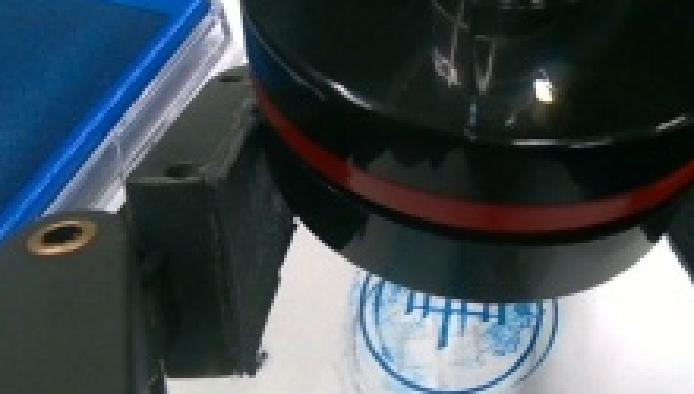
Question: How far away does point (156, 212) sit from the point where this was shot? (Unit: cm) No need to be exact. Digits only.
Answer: 7

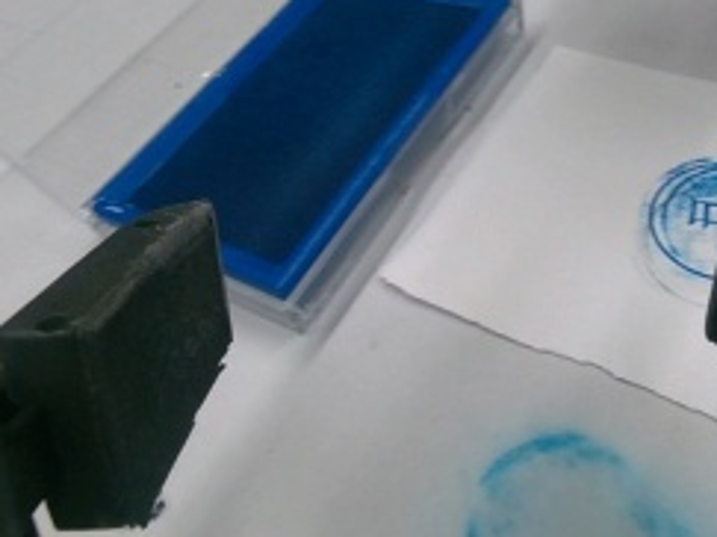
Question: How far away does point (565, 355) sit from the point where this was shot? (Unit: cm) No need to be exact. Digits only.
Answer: 15

